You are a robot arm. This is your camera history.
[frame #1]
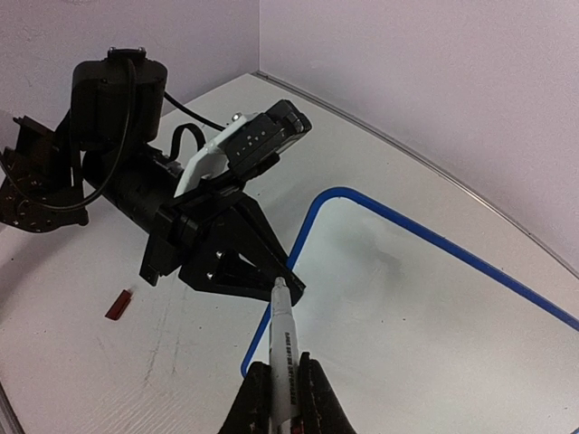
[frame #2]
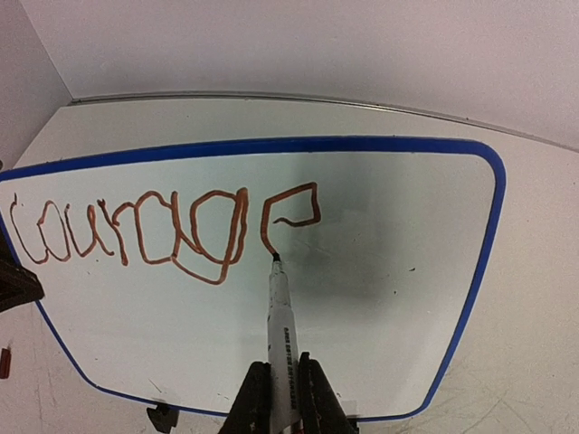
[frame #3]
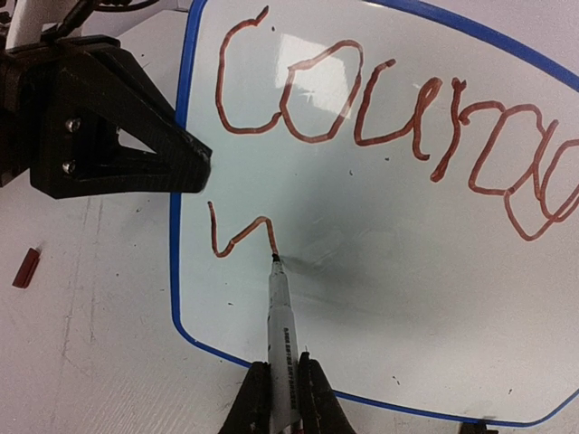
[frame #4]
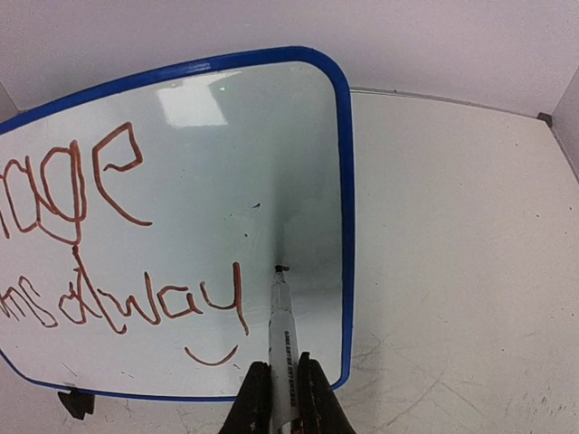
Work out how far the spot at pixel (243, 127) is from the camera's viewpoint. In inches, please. 4.6
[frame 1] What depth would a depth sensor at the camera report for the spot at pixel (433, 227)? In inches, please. 16.9
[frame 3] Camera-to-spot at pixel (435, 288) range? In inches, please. 5.1
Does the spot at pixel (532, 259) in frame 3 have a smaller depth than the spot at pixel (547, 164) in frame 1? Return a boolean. true
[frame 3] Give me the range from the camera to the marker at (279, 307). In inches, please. 4.4
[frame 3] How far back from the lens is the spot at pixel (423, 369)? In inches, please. 6.0
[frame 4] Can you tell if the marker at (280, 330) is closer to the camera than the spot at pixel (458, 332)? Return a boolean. true
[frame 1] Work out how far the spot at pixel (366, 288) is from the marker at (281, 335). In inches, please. 4.3
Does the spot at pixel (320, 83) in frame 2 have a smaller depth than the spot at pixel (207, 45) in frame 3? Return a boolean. false
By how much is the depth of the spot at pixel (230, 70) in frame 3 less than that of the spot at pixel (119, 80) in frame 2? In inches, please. 16.8
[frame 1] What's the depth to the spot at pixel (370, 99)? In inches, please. 22.0
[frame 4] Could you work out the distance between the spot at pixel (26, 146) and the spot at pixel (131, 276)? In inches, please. 3.4
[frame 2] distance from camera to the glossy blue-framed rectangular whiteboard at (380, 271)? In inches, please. 5.6
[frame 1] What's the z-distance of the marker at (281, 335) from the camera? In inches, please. 4.0
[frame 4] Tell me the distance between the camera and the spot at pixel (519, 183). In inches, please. 12.4
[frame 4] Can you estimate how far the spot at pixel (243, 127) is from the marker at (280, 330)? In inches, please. 3.0
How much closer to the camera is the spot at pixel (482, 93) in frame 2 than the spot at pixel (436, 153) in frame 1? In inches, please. 5.5
